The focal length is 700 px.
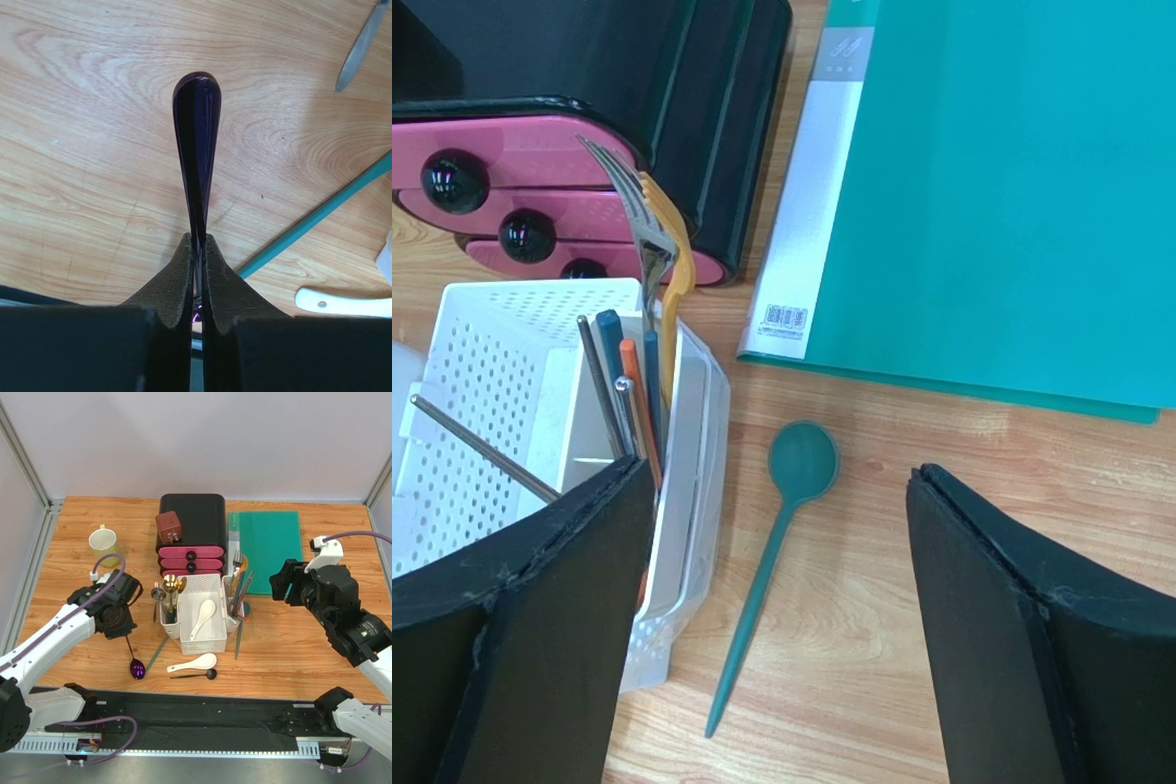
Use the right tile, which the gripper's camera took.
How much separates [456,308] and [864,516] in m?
0.254

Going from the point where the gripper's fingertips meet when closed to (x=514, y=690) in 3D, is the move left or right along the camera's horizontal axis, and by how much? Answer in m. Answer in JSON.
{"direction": "left", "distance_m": 0.029}

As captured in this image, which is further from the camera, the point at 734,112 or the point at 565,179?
the point at 734,112

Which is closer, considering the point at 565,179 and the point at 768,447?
the point at 565,179

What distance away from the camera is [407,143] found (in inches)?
12.87

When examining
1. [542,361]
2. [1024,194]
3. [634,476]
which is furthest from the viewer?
[542,361]

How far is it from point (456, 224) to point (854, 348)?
250mm

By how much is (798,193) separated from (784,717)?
30.4 cm

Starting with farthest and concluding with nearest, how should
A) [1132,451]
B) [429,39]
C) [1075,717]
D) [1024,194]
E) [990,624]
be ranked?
1. [1024,194]
2. [1132,451]
3. [429,39]
4. [990,624]
5. [1075,717]

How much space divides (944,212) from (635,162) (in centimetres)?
18.3

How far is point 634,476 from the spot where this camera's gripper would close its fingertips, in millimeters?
31

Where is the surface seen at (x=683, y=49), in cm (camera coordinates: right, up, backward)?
(-4.9, 16.7, -33.9)

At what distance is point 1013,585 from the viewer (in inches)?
3.21

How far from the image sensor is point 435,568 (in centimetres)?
8.9

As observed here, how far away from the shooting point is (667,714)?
386 millimetres

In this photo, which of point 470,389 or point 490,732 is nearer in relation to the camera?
point 490,732

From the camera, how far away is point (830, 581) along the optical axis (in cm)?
38.3

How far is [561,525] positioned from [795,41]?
46.8cm

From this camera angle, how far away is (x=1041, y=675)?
7.1 centimetres

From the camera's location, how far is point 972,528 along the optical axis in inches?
4.06

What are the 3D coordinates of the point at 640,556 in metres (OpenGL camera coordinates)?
(-0.029, -0.033, -0.142)

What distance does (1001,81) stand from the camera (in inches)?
16.43

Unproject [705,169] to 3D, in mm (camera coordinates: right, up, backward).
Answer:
(-42, 119, -374)

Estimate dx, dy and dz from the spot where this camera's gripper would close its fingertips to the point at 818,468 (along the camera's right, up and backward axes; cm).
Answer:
(2.1, -2.6, -24.2)

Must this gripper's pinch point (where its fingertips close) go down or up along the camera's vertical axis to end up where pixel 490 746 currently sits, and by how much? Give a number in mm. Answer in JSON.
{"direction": "down", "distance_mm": 20}

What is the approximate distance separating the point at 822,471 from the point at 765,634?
0.308 feet

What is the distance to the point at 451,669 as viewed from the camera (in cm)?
6.3
